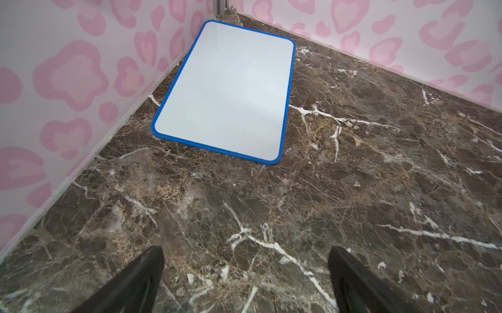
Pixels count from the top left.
<question>i wonder if the blue-edged whiteboard at (226, 89) is wider than 47 centimeters
Write 1 for yes and 0 for no.</question>
<answer>0</answer>
<question>Could you estimate how far the bare marble table at (380, 176) is from the camera?</question>
<answer>~27.8 centimeters</answer>
<question>Give me the range from the camera to the blue-edged whiteboard at (226, 89).</question>
<answer>~32.2 centimeters</answer>
<question>how far away is the blue-edged whiteboard at (226, 89) from the bare marble table at (380, 176)</question>
<answer>~29.2 centimeters</answer>
